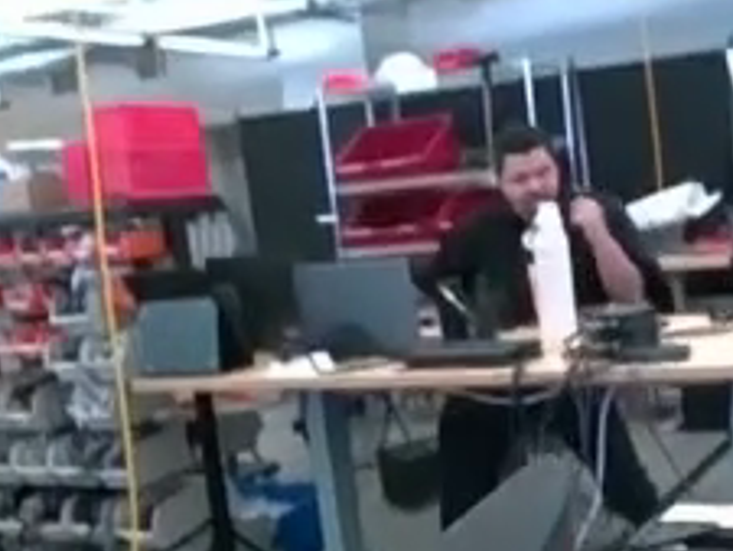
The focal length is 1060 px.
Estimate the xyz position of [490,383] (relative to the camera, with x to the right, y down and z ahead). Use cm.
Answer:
(28.5, 24.5, 239.9)

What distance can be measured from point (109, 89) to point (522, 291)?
11.631 feet

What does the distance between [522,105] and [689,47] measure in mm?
879

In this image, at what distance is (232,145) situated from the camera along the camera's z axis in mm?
5791

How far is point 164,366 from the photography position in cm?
317.5

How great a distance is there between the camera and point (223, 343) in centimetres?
311.7

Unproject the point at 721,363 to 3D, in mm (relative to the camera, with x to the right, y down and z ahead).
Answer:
(758, 187, 2167)

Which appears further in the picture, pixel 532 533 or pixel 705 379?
pixel 705 379

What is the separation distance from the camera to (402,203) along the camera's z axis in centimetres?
551.3

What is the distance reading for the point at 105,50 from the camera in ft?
19.210

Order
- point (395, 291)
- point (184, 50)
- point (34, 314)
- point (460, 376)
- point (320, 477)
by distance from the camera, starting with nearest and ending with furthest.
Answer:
point (460, 376), point (395, 291), point (320, 477), point (34, 314), point (184, 50)

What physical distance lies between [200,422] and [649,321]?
1.529 meters

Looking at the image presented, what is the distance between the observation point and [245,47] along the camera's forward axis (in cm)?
581.3

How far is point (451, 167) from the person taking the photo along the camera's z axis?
17.786ft

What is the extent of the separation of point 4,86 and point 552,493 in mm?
6246

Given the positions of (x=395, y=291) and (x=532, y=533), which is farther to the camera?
(x=395, y=291)

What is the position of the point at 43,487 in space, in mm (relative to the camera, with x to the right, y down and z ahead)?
(-1000, 684, 3636)

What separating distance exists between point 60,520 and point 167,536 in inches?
16.29

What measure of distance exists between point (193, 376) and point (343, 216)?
255.7cm

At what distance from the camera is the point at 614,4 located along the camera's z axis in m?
5.204

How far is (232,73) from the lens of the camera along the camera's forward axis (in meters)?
5.825

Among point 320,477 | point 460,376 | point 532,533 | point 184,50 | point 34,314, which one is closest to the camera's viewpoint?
point 532,533
